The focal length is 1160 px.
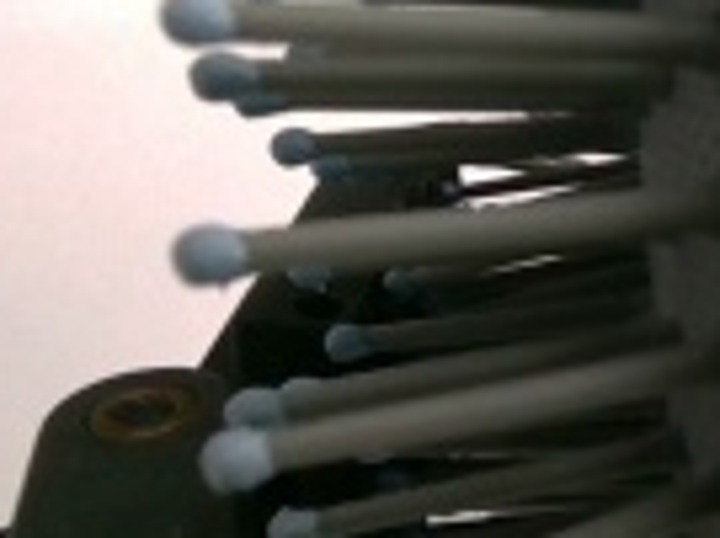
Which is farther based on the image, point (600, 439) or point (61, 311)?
point (61, 311)

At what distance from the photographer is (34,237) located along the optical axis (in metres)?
0.23

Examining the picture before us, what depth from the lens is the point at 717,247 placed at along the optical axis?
6.9 cm

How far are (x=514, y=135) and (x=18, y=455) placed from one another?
152 millimetres

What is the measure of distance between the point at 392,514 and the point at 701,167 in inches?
1.18

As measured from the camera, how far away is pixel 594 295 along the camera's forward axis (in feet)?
0.27

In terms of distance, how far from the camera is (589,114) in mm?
76

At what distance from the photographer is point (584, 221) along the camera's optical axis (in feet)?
0.22

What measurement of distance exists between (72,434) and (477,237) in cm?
3.3

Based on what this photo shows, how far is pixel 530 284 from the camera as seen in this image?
0.275ft

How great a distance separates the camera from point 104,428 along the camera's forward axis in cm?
8.4

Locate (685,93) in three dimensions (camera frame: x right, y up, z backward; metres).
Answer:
(0.020, 0.011, -0.071)

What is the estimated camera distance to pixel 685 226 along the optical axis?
67 mm

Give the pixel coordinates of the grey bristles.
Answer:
(408, 226)

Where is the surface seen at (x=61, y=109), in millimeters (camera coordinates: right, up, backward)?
(-58, 33, -252)

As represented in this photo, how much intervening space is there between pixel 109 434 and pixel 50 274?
15.3cm
